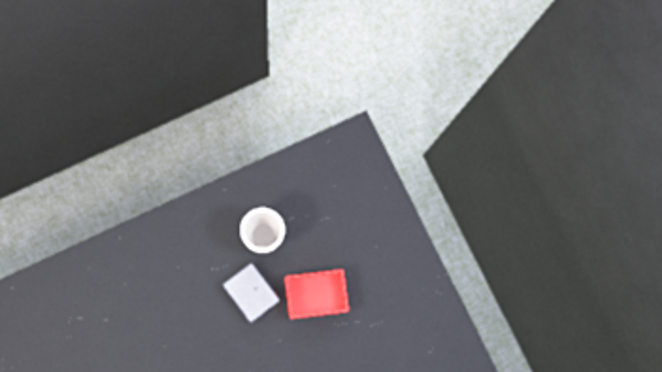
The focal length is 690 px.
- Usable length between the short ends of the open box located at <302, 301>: 7 cm
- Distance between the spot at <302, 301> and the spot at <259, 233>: 11 cm
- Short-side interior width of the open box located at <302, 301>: 5 cm
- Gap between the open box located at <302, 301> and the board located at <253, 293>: 1 cm
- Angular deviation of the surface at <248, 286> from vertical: 89°
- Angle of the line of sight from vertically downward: 12°
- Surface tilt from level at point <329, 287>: 0°
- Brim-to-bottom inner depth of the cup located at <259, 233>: 5 cm
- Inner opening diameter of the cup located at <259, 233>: 5 cm
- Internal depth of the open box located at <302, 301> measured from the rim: 2 cm
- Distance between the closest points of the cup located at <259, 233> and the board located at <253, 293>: 2 cm
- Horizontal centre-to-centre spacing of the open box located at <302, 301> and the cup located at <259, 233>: 11 cm
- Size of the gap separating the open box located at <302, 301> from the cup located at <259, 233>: 4 cm
